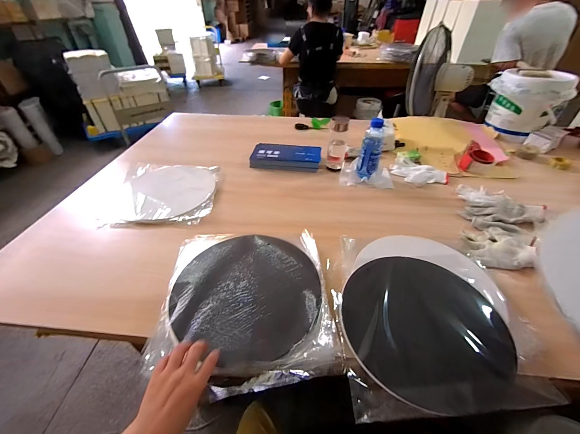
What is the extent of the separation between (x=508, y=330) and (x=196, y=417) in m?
1.081

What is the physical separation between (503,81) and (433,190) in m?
0.686

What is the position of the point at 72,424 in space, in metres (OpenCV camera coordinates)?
(-0.845, 0.810, 1.004)

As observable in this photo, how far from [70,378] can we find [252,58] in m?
2.520

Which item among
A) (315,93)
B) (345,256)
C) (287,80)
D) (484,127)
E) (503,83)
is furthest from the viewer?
(287,80)

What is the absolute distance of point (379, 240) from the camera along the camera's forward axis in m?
0.653

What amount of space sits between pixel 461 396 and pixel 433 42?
4.656ft

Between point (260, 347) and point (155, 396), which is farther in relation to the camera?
point (260, 347)

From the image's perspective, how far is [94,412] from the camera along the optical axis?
3.422 feet

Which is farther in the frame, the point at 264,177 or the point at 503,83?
the point at 503,83

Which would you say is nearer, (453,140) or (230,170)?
(230,170)

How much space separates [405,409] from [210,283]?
404mm

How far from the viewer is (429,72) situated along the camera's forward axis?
1.302 meters

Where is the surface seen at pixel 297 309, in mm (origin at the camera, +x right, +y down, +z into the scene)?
(15, 179, 497)

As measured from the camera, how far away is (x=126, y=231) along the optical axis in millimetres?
717

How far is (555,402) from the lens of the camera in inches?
15.40

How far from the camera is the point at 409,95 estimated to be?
51.11 inches

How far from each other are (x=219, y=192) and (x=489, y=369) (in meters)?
0.770

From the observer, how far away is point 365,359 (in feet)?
1.455

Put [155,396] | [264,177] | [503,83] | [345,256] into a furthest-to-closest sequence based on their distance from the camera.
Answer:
[503,83] > [264,177] > [345,256] > [155,396]

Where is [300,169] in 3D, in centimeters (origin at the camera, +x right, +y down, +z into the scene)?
(3.9, -17.8, 96.2)

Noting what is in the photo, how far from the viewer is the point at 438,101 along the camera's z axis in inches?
53.71

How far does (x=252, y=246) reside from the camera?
0.618m
